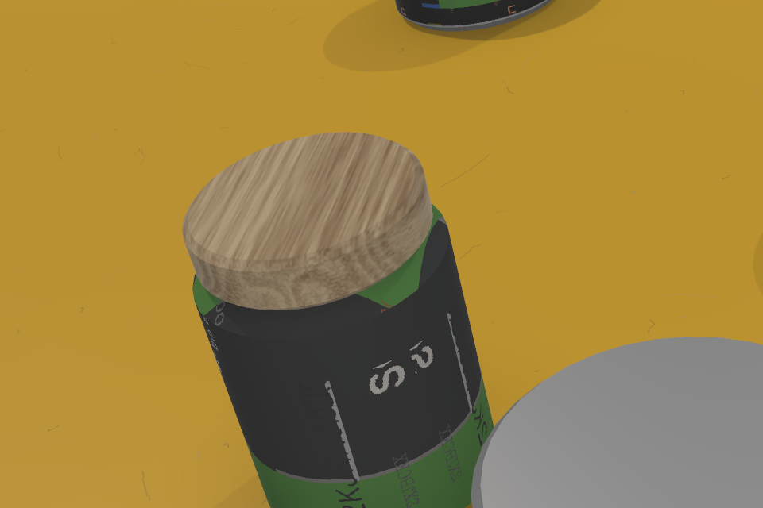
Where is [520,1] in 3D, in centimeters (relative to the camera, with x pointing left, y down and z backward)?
(-6.4, -11.6, -62.4)

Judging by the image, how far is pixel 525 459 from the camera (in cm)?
23.1

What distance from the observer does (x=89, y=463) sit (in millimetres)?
431

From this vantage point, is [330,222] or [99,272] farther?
[99,272]

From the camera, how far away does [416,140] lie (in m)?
0.558

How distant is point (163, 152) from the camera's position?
599 mm

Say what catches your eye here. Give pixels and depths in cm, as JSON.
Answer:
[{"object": "jar", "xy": [340, 325], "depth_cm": 32.5}]

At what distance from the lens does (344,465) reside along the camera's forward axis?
34.8 centimetres

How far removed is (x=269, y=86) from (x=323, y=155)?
0.930 feet

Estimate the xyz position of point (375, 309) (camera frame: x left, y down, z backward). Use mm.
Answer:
(1, 13, -327)

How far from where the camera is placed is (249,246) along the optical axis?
1.070 feet

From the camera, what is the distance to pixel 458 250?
1.589 feet

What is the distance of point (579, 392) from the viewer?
0.243 meters

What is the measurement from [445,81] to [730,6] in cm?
12.8

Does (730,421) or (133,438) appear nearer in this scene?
(730,421)

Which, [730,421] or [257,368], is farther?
[257,368]

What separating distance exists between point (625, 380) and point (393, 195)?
104 millimetres

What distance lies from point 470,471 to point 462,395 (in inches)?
0.92
